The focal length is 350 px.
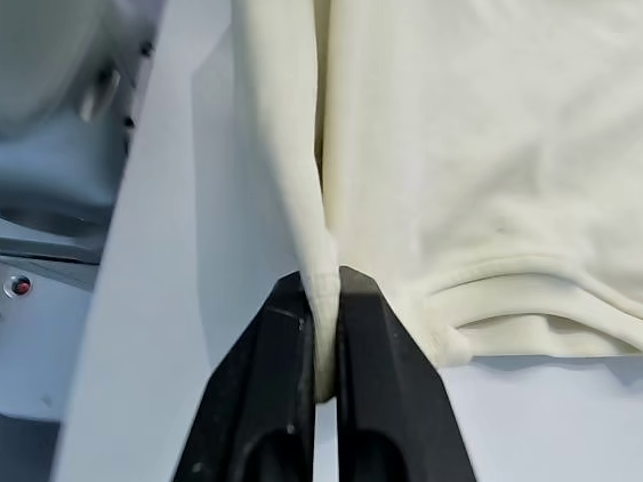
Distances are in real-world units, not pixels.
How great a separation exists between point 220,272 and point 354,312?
72mm

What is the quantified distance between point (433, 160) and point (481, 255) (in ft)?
0.137

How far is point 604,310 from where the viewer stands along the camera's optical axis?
0.139m

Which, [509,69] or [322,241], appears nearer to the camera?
[322,241]

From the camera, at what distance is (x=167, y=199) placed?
0.130m

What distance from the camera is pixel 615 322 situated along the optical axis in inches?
5.45

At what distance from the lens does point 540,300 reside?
135mm

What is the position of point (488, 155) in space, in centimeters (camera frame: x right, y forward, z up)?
(6.9, 14.4, 3.5)

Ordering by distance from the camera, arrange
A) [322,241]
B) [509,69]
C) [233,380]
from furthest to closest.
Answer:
[509,69], [322,241], [233,380]

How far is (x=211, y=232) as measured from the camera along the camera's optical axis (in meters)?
0.128

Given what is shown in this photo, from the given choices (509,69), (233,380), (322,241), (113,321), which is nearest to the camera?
(233,380)

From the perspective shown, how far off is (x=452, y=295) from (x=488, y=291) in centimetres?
1.5

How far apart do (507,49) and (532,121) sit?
0.039 meters

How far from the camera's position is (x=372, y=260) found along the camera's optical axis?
12.0 cm

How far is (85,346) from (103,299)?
1.6cm

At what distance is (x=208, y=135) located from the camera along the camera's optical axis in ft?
0.443

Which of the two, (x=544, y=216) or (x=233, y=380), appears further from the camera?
(x=544, y=216)

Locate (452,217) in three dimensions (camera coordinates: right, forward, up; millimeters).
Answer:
(52, 135, 9)

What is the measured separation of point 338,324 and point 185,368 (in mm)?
74

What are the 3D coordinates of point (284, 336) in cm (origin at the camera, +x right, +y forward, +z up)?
(-0.7, 6.4, -1.8)

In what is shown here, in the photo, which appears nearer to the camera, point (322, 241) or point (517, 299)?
point (322, 241)

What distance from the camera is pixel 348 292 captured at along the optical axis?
0.239ft

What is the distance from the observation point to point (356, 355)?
6.1cm
